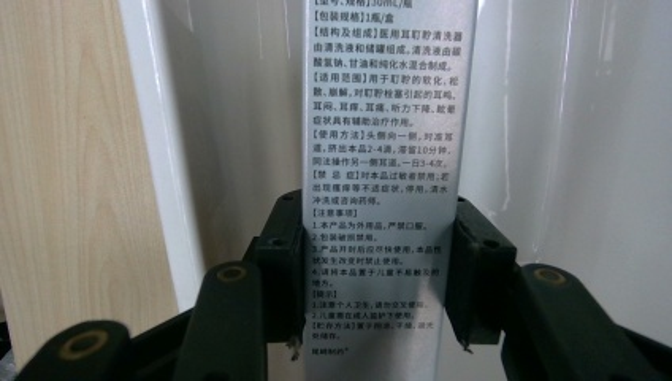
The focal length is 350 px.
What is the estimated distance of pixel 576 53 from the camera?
190 mm

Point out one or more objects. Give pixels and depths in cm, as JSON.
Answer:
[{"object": "silver carton", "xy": [385, 119], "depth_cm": 7.7}]

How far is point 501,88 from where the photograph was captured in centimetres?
19.4

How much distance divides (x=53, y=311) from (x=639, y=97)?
0.382 meters

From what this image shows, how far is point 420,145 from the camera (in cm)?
7.8

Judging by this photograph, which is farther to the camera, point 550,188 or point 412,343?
point 550,188

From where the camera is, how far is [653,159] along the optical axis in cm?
20.6

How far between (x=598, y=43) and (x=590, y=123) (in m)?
0.043

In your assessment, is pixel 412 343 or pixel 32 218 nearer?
pixel 412 343

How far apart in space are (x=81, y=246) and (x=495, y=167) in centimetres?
25.7

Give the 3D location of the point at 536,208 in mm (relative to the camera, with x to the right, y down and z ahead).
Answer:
(124, 11, 212)

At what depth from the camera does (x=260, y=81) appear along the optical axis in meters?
0.190

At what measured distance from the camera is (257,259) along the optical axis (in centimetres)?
7.2

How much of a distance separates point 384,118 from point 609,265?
0.764 feet

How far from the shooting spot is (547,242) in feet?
0.715

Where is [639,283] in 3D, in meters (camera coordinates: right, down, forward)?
(0.202, 0.062, 0.228)

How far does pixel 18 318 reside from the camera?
22.3 cm

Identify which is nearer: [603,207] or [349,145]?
[349,145]
